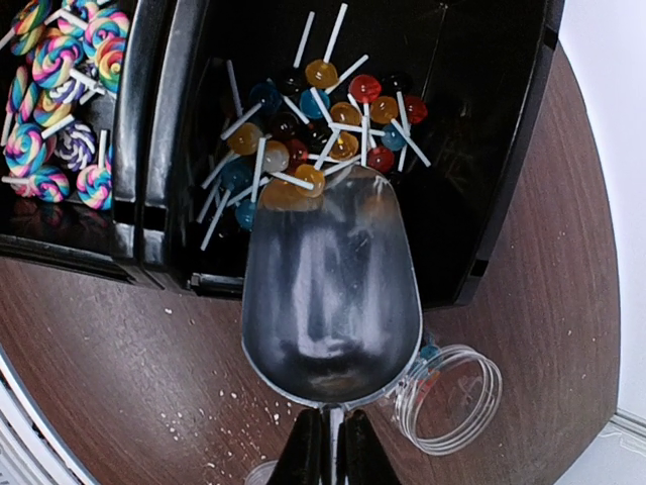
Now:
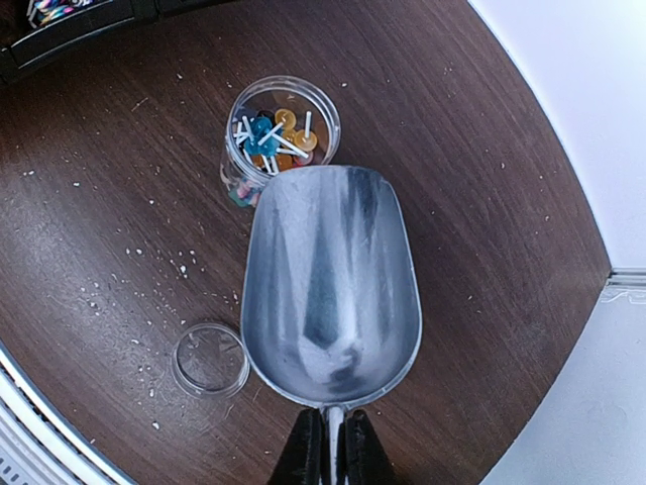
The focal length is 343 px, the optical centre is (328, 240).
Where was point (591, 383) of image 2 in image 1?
out of view
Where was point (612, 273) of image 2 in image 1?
[615, 413]
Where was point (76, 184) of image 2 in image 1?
[168, 311]
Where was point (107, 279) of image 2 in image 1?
[193, 412]
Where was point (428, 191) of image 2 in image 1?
[505, 360]
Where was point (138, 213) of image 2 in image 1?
[240, 360]
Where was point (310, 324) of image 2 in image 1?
moved
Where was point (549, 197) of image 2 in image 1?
[592, 357]
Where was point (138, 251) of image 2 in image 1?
[233, 395]
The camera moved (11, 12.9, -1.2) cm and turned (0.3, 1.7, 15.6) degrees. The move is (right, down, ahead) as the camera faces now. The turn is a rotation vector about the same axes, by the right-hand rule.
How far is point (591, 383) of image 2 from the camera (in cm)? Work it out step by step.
Match in image 1: out of view, so can't triangulate
Estimated depth ≈ 42.1 cm
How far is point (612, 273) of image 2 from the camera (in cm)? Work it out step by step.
Match in image 1: (615, 413)
Lens distortion: too large to triangulate
Estimated depth ≈ 52.6 cm
